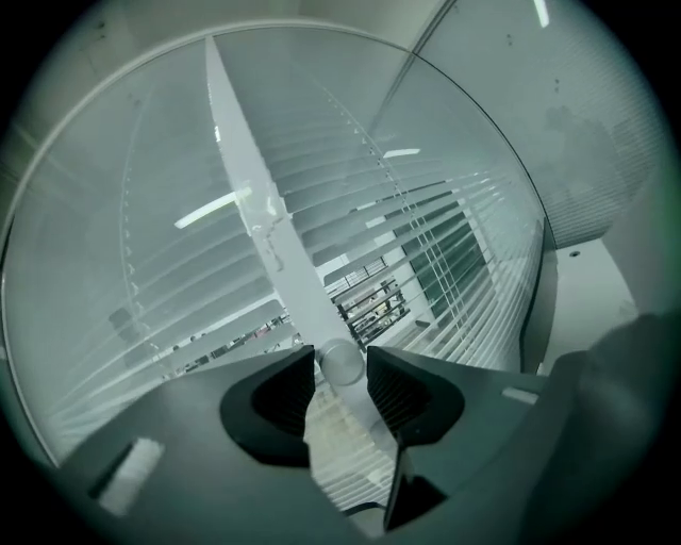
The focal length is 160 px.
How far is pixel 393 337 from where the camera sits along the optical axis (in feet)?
0.591

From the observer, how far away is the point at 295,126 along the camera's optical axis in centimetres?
19.1

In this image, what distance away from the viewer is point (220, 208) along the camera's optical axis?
14.3cm

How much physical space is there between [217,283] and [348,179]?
198 millimetres

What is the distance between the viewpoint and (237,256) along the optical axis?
143 millimetres

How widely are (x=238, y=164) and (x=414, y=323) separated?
26.2 centimetres

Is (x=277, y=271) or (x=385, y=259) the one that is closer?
(x=277, y=271)

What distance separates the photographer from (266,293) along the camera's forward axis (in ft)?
0.469

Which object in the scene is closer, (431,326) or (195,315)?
(195,315)

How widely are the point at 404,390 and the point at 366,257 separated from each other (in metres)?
0.146

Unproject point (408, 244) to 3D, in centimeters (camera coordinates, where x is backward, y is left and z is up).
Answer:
(-20.8, -9.2, 3.7)

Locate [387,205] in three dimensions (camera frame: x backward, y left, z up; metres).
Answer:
(-0.207, -0.065, 0.090)

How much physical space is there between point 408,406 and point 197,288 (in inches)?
7.53

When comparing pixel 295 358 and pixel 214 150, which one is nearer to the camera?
pixel 295 358

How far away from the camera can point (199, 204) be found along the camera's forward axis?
0.138m

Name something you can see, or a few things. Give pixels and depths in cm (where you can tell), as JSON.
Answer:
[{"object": "tilt wand", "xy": [343, 360], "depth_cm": 11.0}, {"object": "blinds", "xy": [447, 266]}]

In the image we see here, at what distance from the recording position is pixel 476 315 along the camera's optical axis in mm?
227

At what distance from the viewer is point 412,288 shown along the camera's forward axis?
19.9cm
